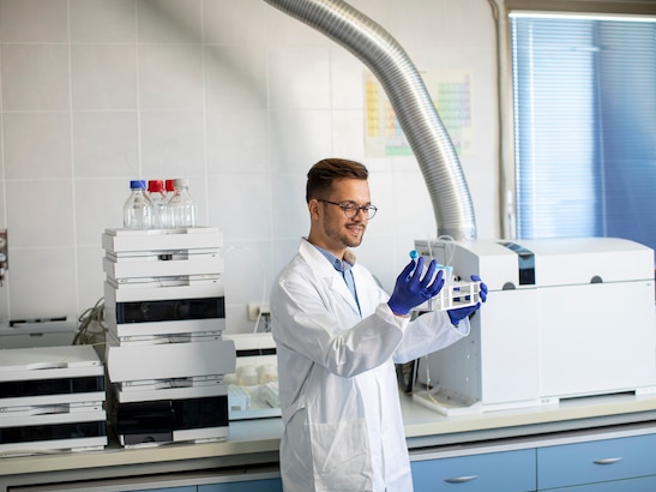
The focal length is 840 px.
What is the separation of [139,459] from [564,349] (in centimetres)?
140

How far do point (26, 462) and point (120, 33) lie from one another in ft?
6.16

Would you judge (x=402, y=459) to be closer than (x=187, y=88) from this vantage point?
Yes

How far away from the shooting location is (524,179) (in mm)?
4006

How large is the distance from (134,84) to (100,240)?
661mm

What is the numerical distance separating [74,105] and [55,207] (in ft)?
1.39

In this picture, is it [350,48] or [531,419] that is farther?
[350,48]

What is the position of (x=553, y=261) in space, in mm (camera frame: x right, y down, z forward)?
(744, 49, 2772)

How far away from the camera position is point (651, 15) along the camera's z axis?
411 centimetres

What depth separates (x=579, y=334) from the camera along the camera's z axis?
2804 mm

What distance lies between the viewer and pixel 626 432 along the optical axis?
110 inches

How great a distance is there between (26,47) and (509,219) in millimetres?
2217

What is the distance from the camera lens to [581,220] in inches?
161

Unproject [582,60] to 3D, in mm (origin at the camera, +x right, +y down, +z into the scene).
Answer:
(1231, -897, 4065)

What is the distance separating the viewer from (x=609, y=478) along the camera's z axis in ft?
9.11

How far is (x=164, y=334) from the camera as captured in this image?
2.42 metres

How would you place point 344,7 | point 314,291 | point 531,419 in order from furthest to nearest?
point 344,7
point 531,419
point 314,291

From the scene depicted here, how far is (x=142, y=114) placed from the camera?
3.51 m

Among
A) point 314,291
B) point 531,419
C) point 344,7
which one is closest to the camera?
point 314,291

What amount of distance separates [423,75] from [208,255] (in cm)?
174

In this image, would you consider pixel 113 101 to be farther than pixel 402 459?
Yes

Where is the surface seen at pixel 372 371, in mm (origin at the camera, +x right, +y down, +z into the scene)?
(121, 340, 2286)

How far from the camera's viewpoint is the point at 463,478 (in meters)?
2.61
